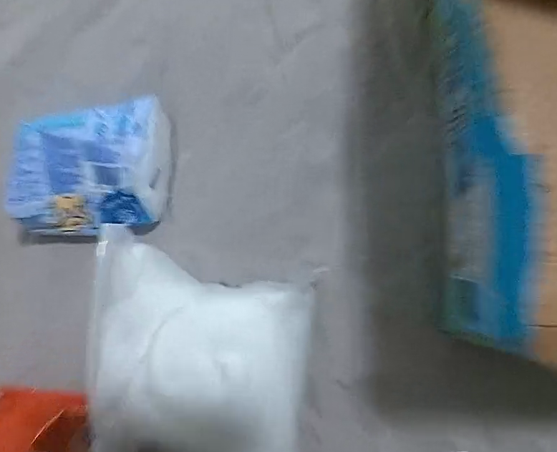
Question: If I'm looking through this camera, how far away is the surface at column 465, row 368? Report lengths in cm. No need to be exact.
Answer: 22 cm

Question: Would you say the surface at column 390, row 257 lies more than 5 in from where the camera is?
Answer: Yep

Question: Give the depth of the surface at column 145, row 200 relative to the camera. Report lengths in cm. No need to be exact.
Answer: 24 cm

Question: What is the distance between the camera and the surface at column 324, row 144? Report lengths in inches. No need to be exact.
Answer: 10 in

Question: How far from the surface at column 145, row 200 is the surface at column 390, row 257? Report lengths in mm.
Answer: 139 mm

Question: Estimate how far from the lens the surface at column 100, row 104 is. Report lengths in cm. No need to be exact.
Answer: 28 cm

